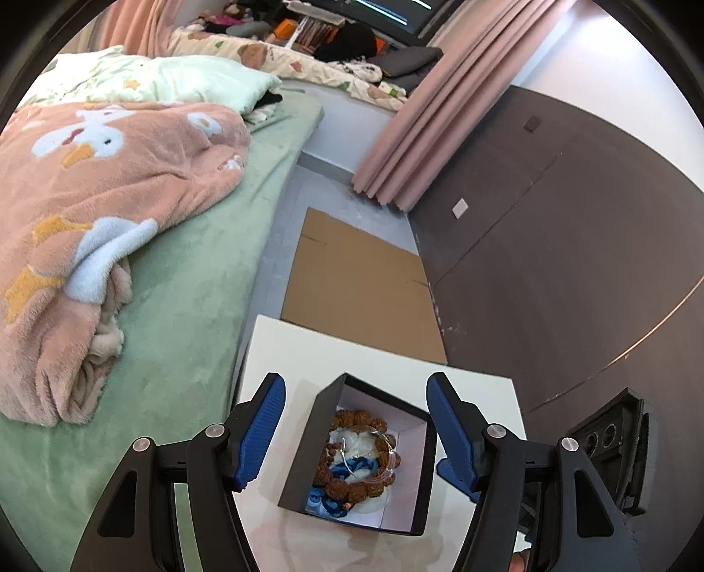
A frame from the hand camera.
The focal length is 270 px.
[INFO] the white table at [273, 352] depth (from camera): 25 centimeters
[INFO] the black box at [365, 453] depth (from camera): 22 centimeters
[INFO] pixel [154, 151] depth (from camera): 24 centimeters
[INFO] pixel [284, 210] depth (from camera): 114 centimeters
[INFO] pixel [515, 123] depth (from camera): 95 centimeters
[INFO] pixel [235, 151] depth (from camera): 38 centimeters
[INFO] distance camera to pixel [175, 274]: 24 centimeters
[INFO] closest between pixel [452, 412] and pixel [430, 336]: pixel [452, 412]
